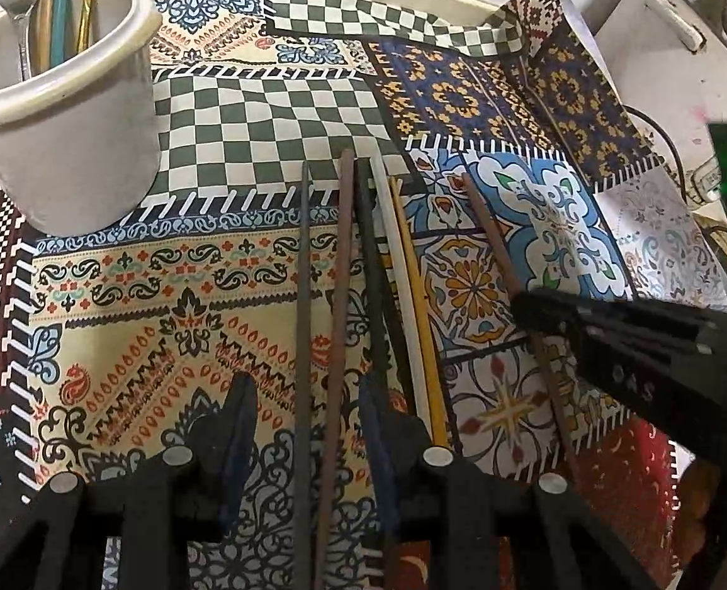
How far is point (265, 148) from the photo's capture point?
0.191 metres

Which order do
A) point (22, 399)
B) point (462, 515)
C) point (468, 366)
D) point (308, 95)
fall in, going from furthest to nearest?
1. point (308, 95)
2. point (468, 366)
3. point (22, 399)
4. point (462, 515)

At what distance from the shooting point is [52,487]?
0.053 m

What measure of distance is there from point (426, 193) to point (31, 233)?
0.209m

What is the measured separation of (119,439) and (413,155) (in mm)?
214

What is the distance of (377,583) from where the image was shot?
0.130 meters

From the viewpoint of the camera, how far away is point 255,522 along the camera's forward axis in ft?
0.413

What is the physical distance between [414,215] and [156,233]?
129 mm

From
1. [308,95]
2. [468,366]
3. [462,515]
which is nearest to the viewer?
[462,515]

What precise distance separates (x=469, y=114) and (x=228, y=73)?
0.568 feet

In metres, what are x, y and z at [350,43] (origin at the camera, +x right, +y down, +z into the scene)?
(-0.004, -0.194, 0.255)

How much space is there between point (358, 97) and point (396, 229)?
0.335 feet

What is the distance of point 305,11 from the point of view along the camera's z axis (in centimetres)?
24.2

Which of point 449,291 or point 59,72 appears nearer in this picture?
point 59,72

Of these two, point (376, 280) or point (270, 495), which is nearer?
point (270, 495)

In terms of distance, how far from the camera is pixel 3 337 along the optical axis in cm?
11.3

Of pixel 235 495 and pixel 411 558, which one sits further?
pixel 411 558

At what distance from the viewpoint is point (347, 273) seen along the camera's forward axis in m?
0.174

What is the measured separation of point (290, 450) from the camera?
5.58 inches

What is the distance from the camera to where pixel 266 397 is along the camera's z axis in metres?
0.146

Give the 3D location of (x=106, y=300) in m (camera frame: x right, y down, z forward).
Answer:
(-0.108, 0.003, 0.137)

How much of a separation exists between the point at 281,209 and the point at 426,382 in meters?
0.105

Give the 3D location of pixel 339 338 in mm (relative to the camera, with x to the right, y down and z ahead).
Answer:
(-10, 18, 162)
